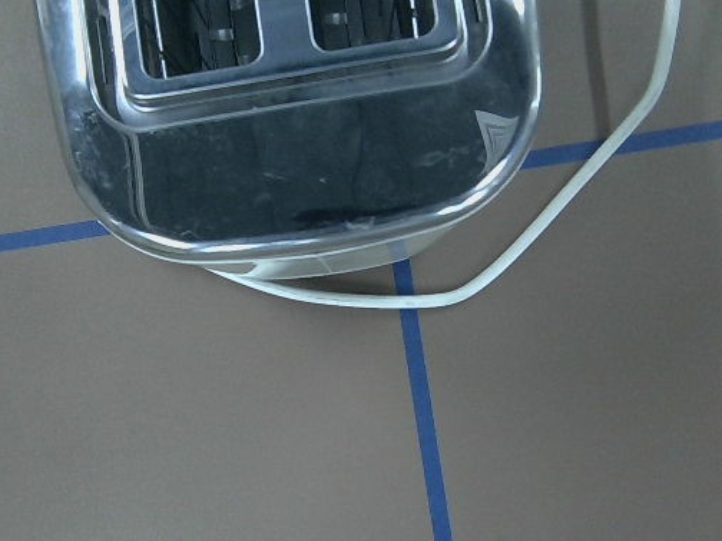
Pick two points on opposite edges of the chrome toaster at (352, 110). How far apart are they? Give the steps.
Physical size ≈ 14.6 cm
Opposite edges: (56, 110), (536, 110)
Apparent size = 536 - 56 = 480 px
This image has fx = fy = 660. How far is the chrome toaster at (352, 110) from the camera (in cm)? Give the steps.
Distance from the camera = focal length · physical size / apparent size = 660 · 14.6 / 480 = 20.1 cm
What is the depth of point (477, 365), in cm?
37.4
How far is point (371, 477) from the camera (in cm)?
37.7
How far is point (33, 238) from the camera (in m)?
0.396
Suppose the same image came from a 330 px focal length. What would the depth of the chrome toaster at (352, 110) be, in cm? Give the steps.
Distance from the camera = focal length · physical size / apparent size = 330 · 14.6 / 480 = 10.0 cm
